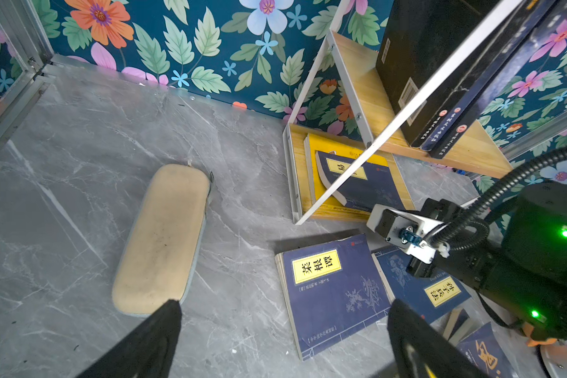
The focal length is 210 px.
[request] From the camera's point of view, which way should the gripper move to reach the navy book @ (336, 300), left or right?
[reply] right
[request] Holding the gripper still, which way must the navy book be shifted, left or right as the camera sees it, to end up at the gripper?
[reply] left
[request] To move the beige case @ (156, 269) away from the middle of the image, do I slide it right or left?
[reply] left
